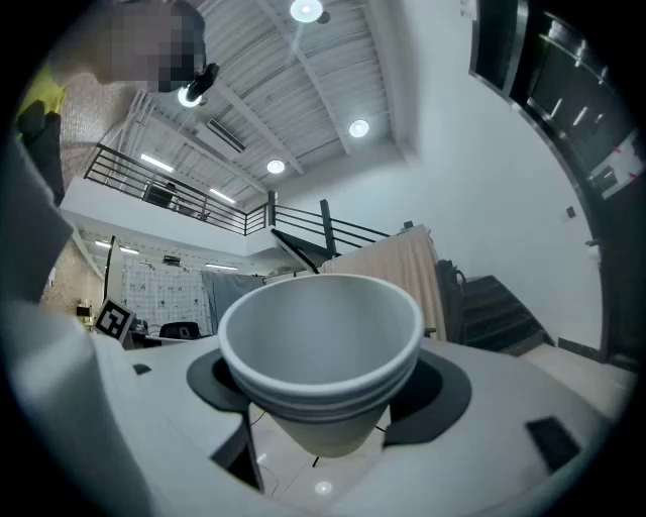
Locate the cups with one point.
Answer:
(320, 349)

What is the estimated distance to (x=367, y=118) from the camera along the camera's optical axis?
347.7 cm

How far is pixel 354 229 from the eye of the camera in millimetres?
3261

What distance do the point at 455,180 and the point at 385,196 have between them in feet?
5.92

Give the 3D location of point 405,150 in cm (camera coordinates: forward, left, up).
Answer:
(361.7, -238.1, 311.2)

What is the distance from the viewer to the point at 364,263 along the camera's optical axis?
2.16 m

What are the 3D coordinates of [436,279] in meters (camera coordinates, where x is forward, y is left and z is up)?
(1.402, -1.201, -0.236)

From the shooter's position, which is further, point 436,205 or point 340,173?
point 340,173

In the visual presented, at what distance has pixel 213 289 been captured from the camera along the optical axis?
97.19 inches

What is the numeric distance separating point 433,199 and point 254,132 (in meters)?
5.27

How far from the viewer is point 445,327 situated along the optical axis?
1238 millimetres

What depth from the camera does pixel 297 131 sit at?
385.0 centimetres

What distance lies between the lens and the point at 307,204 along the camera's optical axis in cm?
475.2

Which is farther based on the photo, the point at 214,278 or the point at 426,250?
the point at 214,278

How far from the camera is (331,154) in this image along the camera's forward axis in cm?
477.3

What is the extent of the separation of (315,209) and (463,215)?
3770 mm

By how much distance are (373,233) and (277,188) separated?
4556mm

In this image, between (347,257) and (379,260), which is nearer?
(379,260)
